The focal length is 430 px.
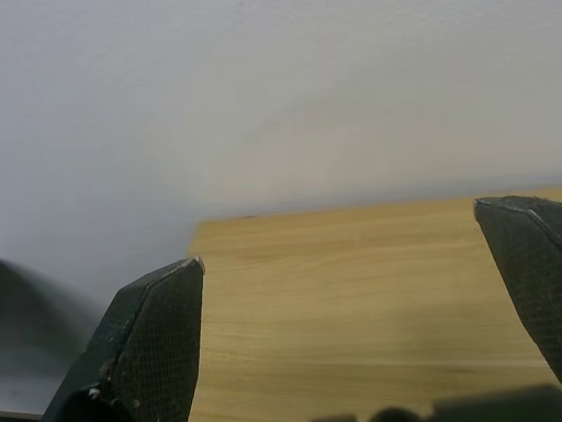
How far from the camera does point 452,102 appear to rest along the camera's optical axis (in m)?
0.20

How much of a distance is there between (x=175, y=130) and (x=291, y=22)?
0.300 ft

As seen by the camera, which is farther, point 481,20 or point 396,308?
point 396,308

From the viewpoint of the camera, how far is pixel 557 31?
0.539 ft

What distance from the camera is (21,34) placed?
0.23 m

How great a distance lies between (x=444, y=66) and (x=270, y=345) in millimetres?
166

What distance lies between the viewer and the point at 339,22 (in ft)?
0.61

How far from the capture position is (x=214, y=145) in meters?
0.25

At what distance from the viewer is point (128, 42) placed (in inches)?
8.60

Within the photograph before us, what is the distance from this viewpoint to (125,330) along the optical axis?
70 mm

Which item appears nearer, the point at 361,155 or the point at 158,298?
the point at 158,298

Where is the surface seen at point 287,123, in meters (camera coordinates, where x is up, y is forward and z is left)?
(0.045, 0.226, -0.003)

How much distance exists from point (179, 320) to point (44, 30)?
20.6cm

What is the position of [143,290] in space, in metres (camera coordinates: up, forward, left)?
(-0.015, 0.080, 0.025)

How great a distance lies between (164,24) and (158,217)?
130 millimetres

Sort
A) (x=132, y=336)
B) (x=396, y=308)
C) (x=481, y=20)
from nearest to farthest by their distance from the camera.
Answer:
(x=132, y=336), (x=481, y=20), (x=396, y=308)

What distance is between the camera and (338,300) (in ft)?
0.83

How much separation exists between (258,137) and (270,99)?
0.02 meters

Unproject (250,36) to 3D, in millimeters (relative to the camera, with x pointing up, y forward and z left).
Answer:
(80, 201, 14)

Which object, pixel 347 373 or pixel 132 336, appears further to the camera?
pixel 347 373

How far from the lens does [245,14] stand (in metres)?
0.20

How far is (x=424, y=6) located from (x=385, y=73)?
1.26 inches

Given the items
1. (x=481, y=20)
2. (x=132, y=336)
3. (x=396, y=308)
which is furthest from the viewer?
(x=396, y=308)
